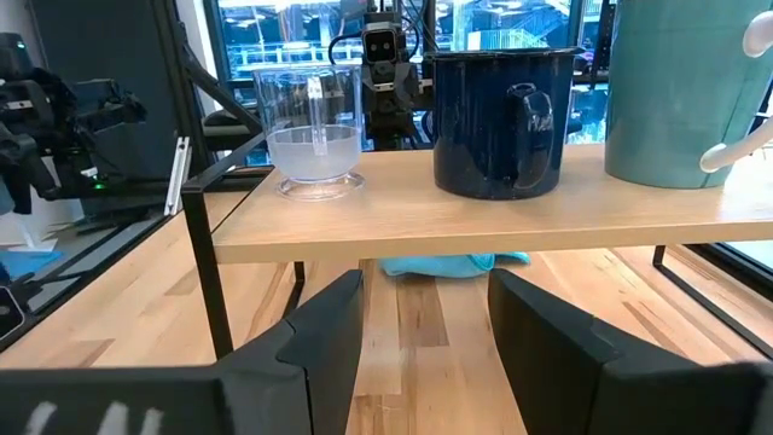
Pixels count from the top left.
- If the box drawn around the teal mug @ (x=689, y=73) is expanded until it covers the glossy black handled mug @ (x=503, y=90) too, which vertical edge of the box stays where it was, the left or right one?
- Right.
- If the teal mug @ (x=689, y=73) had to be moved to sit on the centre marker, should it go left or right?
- Left.
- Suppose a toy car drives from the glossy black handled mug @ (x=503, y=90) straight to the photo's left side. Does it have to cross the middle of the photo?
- Yes.
